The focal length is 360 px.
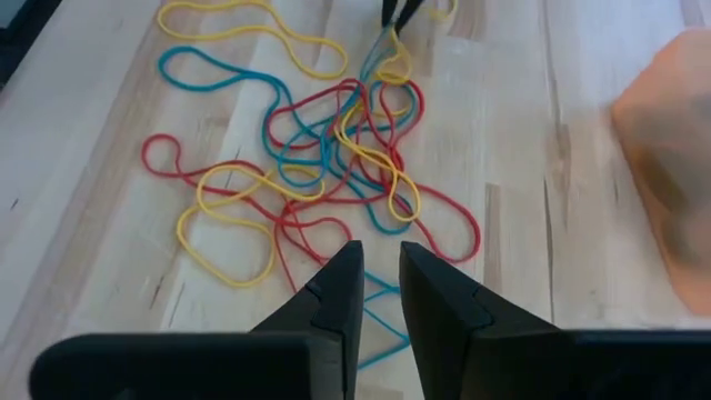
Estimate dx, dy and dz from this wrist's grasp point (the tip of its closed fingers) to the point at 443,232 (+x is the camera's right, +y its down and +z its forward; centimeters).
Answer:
(4.7, 0.3, 12.2)

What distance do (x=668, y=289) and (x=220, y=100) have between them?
0.32 meters

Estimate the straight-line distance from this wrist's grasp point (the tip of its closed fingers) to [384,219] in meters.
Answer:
0.12

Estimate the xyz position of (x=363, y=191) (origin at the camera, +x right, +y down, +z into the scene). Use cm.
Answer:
(0.6, -0.4, 23.3)

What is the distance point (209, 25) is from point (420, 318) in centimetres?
26.9

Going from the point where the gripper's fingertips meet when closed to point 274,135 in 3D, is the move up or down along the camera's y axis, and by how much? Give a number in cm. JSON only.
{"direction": "up", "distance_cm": 6.1}

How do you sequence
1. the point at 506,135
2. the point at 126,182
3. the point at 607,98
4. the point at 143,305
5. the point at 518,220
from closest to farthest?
the point at 143,305, the point at 126,182, the point at 518,220, the point at 506,135, the point at 607,98

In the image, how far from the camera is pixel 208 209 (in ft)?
0.71

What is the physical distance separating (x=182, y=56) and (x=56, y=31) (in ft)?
0.28

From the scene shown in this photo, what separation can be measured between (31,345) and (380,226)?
19.2 cm

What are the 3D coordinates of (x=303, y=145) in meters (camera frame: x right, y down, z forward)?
(-0.033, -0.035, 0.240)

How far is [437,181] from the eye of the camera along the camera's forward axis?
9.61 inches

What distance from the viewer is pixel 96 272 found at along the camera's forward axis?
0.20m

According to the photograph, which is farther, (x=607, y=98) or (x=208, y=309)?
(x=607, y=98)

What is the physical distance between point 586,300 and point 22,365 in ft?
1.03

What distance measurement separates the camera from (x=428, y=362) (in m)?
0.08

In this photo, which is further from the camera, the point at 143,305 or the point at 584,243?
the point at 584,243

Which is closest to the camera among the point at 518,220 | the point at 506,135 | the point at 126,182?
the point at 126,182

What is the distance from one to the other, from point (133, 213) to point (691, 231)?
336 millimetres

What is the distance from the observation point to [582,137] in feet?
0.90

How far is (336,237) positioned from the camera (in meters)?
0.22

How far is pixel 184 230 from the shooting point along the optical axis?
0.689 feet

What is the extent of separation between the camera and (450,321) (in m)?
0.07

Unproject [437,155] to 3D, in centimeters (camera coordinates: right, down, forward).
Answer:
(5.8, -3.0, 25.2)

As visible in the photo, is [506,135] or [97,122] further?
[506,135]

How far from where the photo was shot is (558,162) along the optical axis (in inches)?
10.35

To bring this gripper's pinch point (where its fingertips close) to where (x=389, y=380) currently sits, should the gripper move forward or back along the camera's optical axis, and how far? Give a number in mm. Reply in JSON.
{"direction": "forward", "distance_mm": 86}
